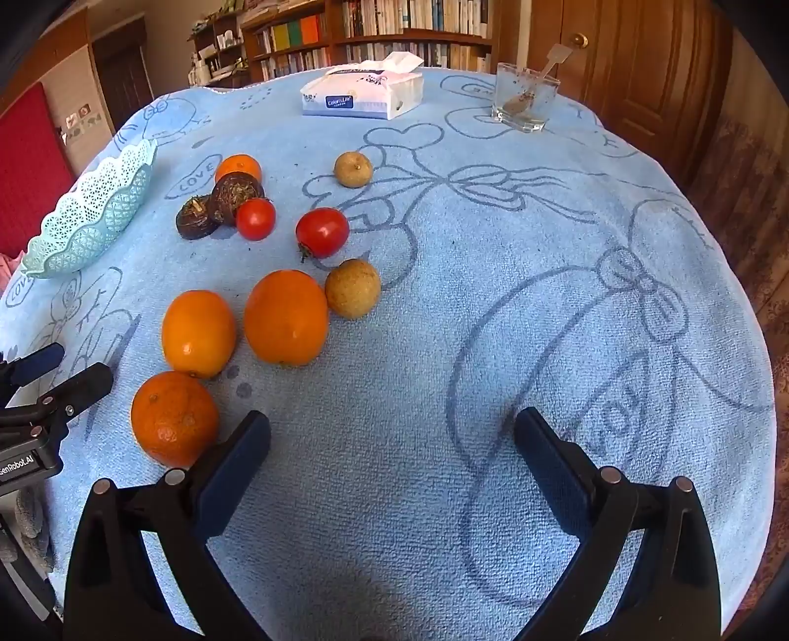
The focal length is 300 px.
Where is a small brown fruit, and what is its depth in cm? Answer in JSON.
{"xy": [351, 286], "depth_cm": 12.5}
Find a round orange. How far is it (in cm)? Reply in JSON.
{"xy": [286, 314], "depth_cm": 11.1}
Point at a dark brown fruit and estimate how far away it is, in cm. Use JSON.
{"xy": [234, 188], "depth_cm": 16.5}
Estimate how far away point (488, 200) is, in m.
0.188
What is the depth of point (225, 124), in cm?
33.4
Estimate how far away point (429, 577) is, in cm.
7.7
